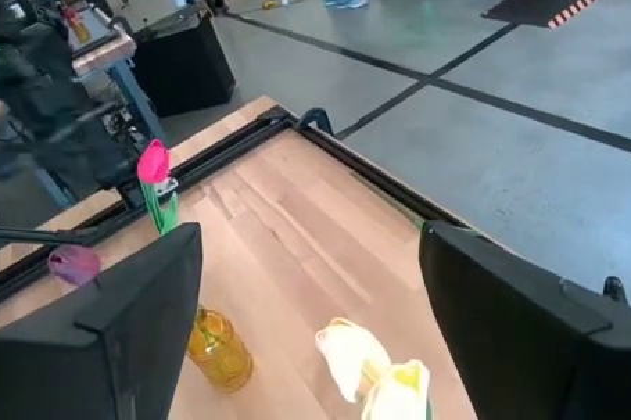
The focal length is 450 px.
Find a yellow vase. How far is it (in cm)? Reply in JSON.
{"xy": [219, 355], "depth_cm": 55.0}
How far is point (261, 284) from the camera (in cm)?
71.9
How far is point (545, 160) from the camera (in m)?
1.835
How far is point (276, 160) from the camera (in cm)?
96.2
